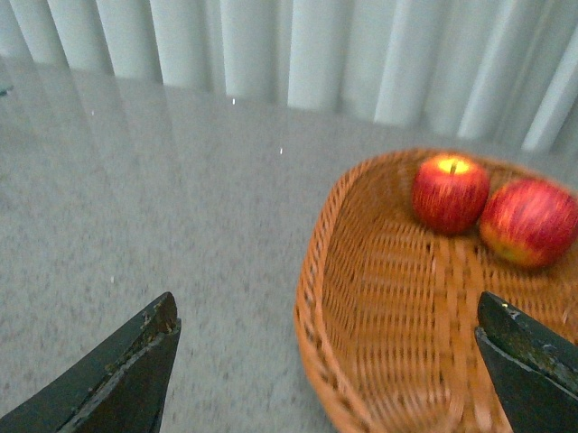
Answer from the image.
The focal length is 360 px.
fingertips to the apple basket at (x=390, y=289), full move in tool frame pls 7.6 cm right, 12.8 cm down and 15.3 cm forward.
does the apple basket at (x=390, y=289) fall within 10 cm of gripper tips No.
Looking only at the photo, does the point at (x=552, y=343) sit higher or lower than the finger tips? Lower.
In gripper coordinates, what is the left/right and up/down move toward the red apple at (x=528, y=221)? 17.9 cm right and 7.0 cm down.
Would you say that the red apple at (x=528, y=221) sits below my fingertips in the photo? No.
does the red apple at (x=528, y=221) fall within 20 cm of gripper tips No.
